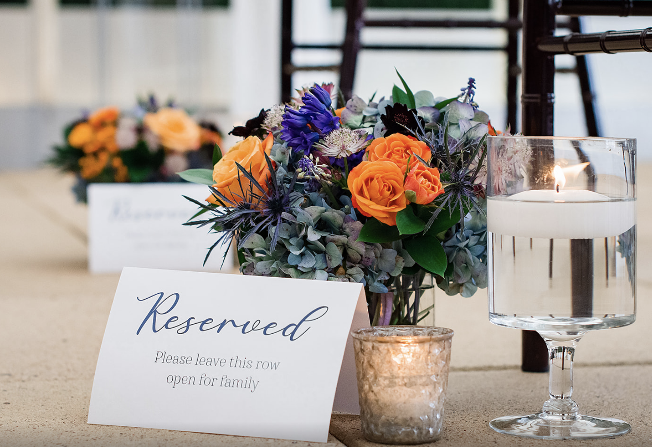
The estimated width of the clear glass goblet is 0.104 m.
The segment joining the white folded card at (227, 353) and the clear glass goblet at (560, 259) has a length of 0.253 m.
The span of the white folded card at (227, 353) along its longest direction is 0.189 m.
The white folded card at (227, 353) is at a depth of 0.913 m.
